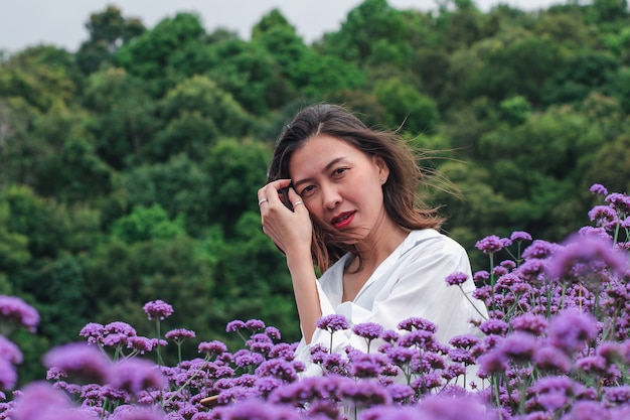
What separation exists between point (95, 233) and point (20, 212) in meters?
3.67

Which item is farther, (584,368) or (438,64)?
(438,64)

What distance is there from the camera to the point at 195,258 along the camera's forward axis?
42750 millimetres

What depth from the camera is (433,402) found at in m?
1.20

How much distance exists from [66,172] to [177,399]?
49.6 meters

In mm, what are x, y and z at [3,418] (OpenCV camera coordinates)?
(-827, 553, 2404)

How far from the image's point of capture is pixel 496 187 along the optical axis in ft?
152

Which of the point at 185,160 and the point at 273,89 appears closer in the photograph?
the point at 185,160

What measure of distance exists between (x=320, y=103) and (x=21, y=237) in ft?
127

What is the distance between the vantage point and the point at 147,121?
5800cm

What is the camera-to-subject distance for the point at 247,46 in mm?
70250

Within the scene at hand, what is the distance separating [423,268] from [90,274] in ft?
127

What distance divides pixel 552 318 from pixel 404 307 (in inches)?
25.9

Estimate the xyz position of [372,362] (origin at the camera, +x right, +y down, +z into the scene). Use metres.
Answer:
(0.11, 0.30, 1.79)

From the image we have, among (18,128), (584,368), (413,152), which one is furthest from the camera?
(18,128)

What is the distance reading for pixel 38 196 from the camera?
47.4 m

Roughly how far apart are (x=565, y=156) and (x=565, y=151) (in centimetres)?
26

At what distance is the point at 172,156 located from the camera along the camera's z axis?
52.7 meters

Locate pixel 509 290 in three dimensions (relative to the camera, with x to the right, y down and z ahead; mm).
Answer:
(614, 254, 2854)

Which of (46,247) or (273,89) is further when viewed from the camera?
(273,89)

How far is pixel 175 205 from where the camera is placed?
5050 cm

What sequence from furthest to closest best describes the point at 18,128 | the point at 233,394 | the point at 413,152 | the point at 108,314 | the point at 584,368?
the point at 18,128, the point at 108,314, the point at 413,152, the point at 233,394, the point at 584,368

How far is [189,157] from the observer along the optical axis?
184 feet
